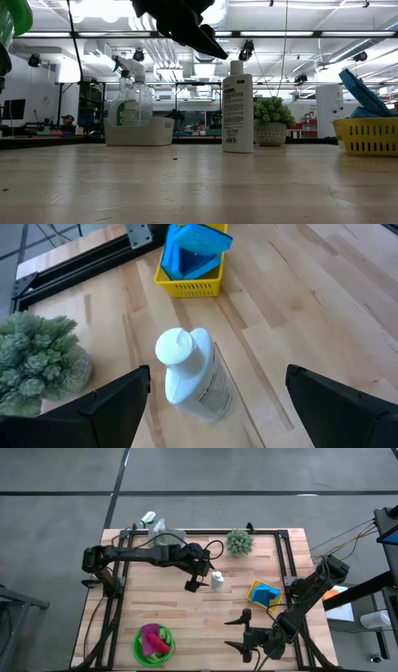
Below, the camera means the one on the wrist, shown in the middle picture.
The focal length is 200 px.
**how much the gripper must go left-right, up-down and front-back for touching the rounded cap at (176, 347)?**
left by 2.6 cm, up by 0.5 cm, forward by 2.4 cm

